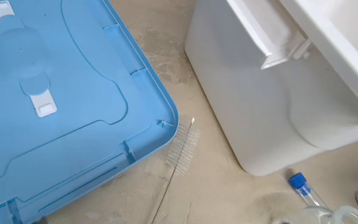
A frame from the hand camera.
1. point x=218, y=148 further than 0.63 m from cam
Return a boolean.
false
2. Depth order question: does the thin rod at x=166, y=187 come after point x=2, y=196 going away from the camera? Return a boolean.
true
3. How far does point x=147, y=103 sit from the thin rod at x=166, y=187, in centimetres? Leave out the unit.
8.9
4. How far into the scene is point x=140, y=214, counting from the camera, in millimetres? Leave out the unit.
238
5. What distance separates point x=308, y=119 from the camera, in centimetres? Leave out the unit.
18.6
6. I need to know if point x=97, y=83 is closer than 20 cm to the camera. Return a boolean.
false
